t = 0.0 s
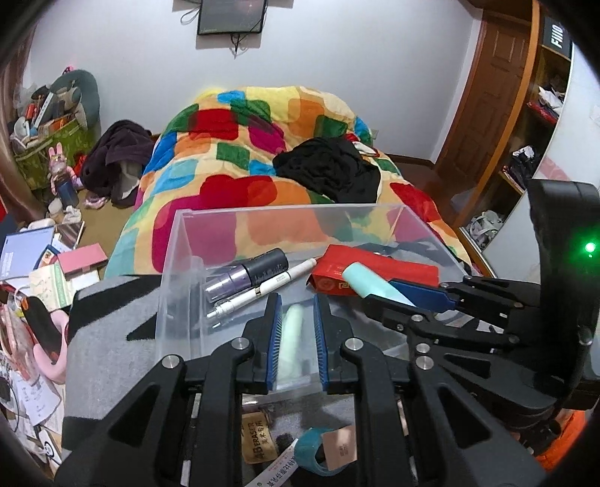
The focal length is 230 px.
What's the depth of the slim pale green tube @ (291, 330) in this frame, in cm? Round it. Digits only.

12

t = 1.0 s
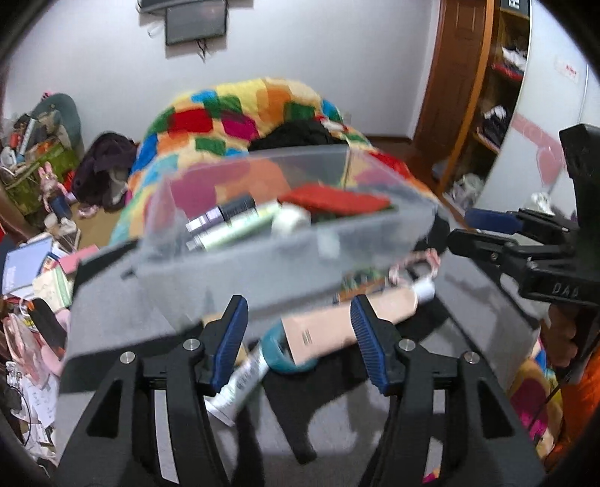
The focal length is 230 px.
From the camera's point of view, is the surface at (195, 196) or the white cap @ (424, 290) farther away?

surface at (195, 196)

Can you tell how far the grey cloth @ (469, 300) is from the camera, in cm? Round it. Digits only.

20

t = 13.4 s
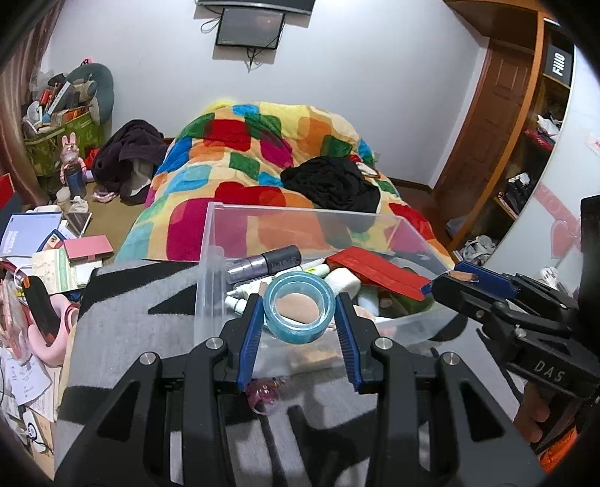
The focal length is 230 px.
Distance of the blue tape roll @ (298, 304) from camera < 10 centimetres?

no

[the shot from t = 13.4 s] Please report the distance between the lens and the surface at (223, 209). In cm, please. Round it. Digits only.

23

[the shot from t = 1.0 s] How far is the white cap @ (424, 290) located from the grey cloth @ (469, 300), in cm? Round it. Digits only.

8

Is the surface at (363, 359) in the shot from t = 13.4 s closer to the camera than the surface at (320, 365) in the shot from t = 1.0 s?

yes

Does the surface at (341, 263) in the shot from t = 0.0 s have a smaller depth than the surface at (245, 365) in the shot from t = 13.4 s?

no

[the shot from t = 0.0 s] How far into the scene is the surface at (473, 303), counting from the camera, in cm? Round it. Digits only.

13

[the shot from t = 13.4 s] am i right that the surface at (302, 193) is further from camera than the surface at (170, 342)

yes

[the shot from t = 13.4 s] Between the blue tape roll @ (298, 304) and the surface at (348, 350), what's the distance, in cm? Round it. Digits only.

13

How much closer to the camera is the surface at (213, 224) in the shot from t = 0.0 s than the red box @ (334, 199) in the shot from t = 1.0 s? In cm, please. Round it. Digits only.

4

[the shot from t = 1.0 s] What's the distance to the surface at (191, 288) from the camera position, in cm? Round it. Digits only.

14

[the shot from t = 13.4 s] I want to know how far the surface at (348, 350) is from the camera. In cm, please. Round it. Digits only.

8

